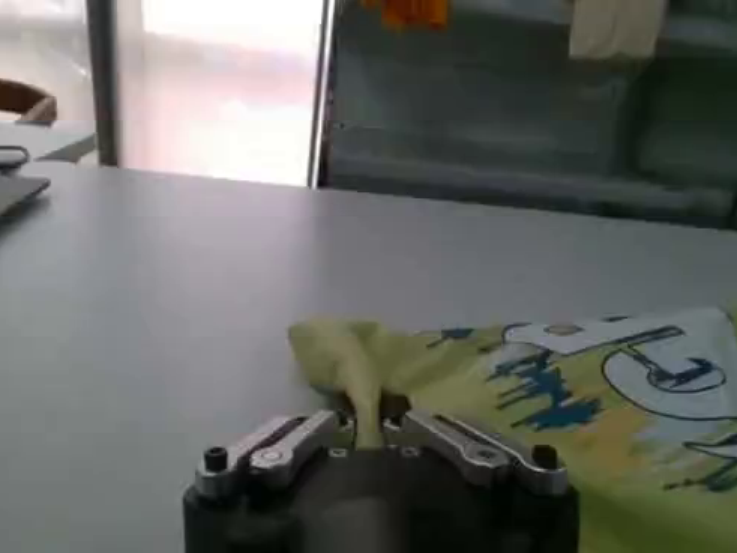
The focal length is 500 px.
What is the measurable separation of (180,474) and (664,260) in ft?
1.683

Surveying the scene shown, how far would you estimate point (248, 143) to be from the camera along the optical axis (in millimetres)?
1629

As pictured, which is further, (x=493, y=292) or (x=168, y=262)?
(x=493, y=292)

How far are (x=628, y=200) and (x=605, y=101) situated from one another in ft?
1.421

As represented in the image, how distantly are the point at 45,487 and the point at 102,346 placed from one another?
9.2 cm

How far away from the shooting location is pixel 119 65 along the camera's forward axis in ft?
5.031

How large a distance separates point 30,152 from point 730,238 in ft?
2.872

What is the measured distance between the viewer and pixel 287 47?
151.4cm

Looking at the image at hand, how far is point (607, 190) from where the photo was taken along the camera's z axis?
1.223m

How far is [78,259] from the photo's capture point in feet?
1.095

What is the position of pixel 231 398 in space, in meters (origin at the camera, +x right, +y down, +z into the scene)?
(-0.064, 0.057, 0.227)

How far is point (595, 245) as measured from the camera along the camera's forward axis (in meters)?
0.540

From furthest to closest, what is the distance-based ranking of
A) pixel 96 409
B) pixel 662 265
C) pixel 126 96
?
1. pixel 126 96
2. pixel 662 265
3. pixel 96 409

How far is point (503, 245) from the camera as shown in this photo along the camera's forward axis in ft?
1.631

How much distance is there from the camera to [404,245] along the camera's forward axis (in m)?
0.458

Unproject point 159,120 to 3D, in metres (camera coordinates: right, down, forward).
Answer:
(-0.694, -0.516, 1.601)

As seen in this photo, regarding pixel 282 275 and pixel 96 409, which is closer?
pixel 96 409

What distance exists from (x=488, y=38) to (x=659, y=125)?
0.531 meters

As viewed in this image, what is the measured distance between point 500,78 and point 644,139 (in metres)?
0.449

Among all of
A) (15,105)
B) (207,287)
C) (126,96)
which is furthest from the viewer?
(126,96)

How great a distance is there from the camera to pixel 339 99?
1.417 meters

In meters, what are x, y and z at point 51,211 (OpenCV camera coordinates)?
(-0.274, -0.057, 0.409)

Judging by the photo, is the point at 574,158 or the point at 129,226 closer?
the point at 129,226
